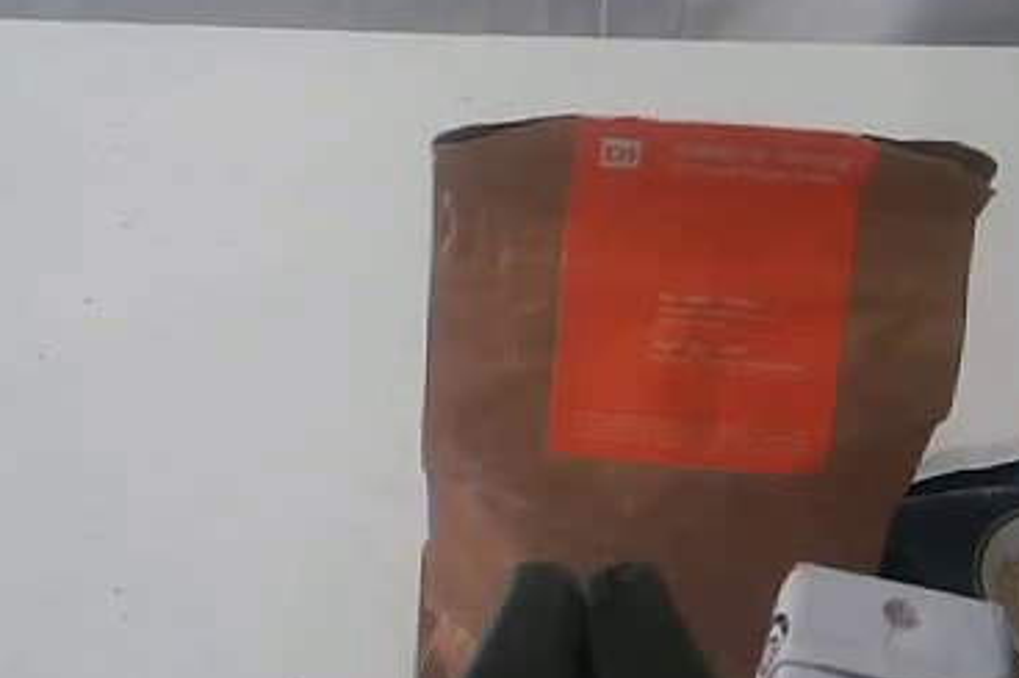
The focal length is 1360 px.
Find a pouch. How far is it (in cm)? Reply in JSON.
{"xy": [696, 394], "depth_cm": 31.3}
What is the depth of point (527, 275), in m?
0.304
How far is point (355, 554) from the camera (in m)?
0.416
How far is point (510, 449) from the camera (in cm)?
31.6
